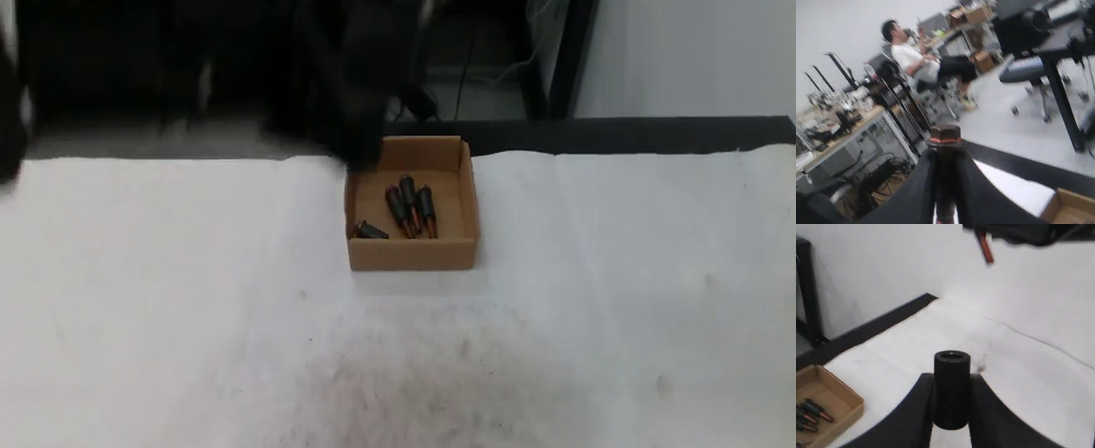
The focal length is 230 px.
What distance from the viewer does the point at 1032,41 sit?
6.664 ft

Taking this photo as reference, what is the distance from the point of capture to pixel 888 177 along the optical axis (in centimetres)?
215.7

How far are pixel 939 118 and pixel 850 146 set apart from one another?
1.307 m

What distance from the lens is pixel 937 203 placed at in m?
0.109

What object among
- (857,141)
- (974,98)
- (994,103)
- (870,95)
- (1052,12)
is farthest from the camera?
(857,141)

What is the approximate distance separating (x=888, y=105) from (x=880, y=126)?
4.649ft

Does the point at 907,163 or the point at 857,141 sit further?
the point at 857,141

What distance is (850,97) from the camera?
2.069 meters

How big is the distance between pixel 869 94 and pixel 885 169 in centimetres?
73.7

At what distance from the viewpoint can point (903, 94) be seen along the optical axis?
7.899 feet

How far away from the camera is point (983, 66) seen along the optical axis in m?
3.723

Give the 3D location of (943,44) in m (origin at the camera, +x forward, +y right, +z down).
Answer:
(3.731, -0.040, -0.933)

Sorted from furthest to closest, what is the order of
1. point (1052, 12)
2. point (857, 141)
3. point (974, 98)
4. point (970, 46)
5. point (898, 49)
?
point (970, 46)
point (857, 141)
point (974, 98)
point (898, 49)
point (1052, 12)

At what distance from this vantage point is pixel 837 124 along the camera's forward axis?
1887mm

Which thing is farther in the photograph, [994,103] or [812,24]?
[812,24]

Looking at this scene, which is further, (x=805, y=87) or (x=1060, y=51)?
(x=805, y=87)

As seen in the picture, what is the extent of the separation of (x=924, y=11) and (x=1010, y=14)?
281.2cm

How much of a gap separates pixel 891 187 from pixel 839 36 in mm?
2815

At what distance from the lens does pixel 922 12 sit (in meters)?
4.460

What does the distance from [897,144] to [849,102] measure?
43.25 inches

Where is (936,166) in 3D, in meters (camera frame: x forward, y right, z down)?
(0.105, -0.004, 0.030)

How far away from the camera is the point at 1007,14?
2064mm

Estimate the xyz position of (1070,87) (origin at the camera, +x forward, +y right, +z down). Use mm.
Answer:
(2390, 1298, -151)
